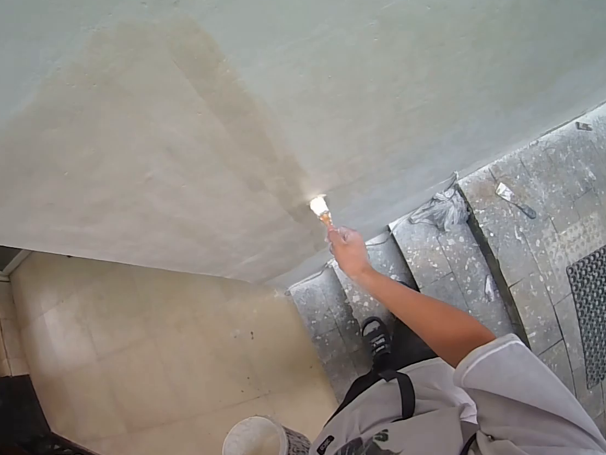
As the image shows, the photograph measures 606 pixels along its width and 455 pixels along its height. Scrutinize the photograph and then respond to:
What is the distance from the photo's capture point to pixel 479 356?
30.8cm

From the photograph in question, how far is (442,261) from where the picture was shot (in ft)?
4.289

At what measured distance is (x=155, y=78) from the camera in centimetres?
24.7

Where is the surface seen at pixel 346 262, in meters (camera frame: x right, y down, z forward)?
(0.075, 0.059, 0.574)

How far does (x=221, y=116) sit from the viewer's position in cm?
33.9

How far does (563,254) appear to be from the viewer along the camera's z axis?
1065 mm

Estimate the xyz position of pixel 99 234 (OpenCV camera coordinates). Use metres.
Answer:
(-0.296, 0.006, 0.429)

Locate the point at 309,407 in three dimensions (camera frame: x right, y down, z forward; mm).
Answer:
(59, 1078, 1819)

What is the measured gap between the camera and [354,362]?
5.336 feet

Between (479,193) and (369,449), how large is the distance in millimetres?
1123

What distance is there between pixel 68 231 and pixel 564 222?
159.4 cm

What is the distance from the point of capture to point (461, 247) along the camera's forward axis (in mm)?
1290

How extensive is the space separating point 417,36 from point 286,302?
5.567 feet

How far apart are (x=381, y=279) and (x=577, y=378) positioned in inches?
49.61

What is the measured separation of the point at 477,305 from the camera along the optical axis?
123.8 cm

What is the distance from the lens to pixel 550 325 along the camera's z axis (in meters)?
1.045
